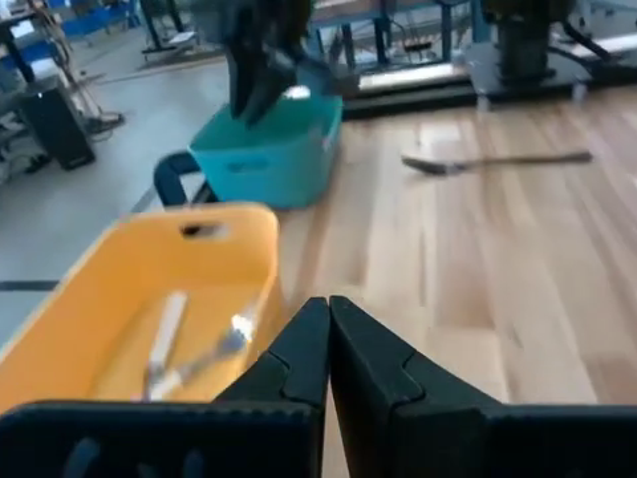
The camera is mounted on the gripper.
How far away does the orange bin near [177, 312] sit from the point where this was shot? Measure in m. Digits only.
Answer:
0.35
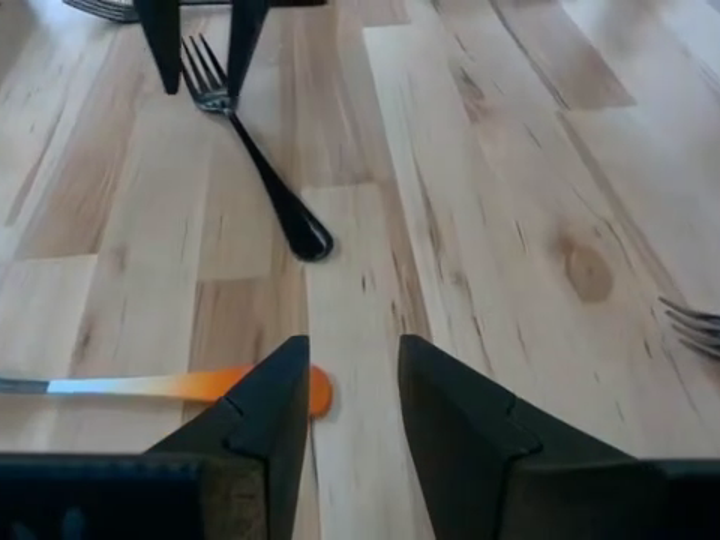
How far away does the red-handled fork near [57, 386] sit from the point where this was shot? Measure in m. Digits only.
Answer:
0.16
